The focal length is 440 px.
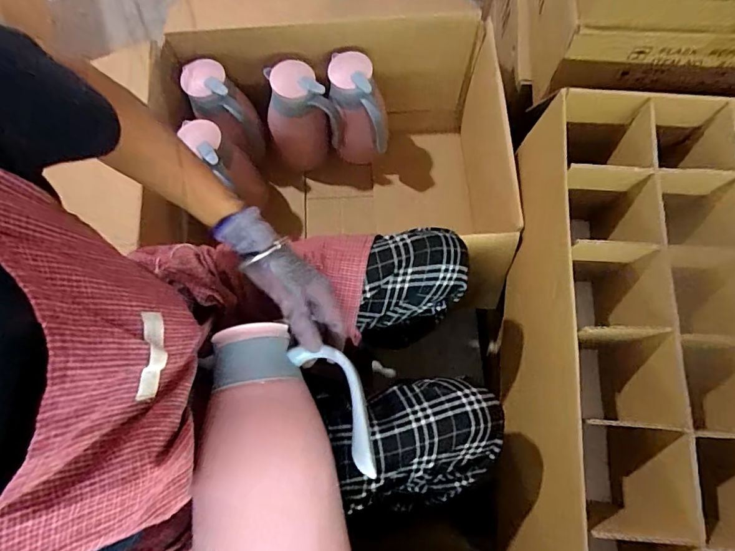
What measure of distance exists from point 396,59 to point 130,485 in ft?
2.96

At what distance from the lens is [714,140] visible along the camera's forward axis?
2.118ft

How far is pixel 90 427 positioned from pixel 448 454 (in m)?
0.34

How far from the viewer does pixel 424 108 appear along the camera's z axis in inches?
41.82

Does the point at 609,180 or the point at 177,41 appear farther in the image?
the point at 177,41

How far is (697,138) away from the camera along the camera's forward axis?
675mm

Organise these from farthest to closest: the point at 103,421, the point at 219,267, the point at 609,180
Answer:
the point at 609,180 → the point at 219,267 → the point at 103,421

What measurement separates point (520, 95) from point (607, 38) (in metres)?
0.22

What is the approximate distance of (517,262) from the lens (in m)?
0.72

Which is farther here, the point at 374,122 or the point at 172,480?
the point at 374,122

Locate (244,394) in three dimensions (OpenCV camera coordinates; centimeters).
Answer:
(-12.0, 11.6, 42.7)

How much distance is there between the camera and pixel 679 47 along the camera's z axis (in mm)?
664

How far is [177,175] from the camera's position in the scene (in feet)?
1.35

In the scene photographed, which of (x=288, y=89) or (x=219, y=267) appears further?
(x=288, y=89)

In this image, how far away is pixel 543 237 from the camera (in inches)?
26.51

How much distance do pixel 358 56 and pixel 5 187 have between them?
0.73 meters

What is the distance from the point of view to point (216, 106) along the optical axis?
2.832 feet

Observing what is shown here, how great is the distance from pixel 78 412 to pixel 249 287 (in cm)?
30.3

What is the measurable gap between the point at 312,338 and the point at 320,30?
69.3 centimetres

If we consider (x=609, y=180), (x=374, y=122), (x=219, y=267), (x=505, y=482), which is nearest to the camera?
(x=219, y=267)

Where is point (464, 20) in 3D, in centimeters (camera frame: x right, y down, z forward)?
(18.4, -48.5, 83.4)

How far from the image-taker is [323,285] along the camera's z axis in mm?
462

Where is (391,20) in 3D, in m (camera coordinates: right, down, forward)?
(0.045, -0.489, 0.838)
